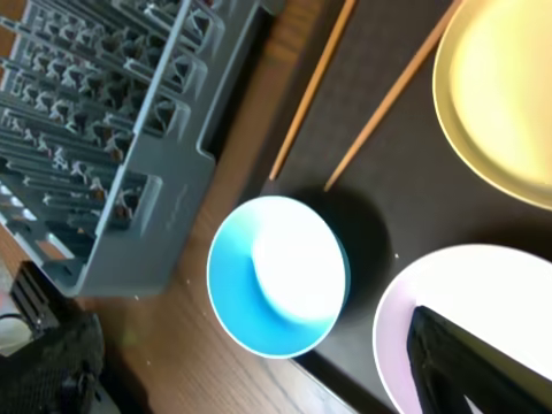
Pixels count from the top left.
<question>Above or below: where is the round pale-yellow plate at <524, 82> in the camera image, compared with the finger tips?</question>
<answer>above</answer>
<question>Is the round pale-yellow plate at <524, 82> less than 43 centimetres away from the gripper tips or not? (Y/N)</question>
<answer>Y</answer>
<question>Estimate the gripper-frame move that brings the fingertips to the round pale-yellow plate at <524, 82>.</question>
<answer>18.0 centimetres to the right; 4.4 centimetres up; 18.2 centimetres forward</answer>
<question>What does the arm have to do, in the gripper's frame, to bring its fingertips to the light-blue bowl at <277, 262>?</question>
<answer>2.5 centimetres to the right; 10.9 centimetres down; 20.3 centimetres forward</answer>
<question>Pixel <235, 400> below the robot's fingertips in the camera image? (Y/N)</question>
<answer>Y</answer>
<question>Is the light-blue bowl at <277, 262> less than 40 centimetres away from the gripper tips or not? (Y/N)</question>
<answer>Y</answer>
